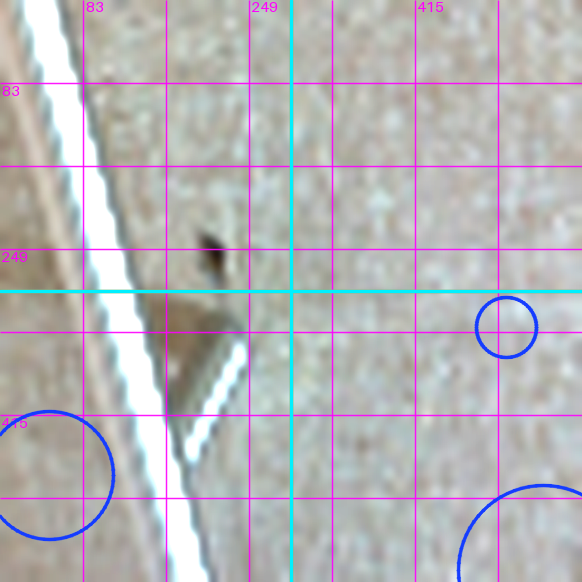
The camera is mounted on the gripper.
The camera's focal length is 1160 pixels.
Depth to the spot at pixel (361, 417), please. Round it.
22 centimeters

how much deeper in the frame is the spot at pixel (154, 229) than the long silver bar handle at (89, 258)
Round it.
3 centimeters

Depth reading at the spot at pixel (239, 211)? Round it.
21 centimeters

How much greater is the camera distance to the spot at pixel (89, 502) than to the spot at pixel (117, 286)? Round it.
7 centimeters

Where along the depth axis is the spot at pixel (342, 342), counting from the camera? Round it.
21 centimeters

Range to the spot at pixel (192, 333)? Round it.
22 centimeters

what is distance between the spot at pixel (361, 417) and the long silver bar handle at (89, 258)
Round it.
6 centimeters

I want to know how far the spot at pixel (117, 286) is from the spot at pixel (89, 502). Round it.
8 centimeters

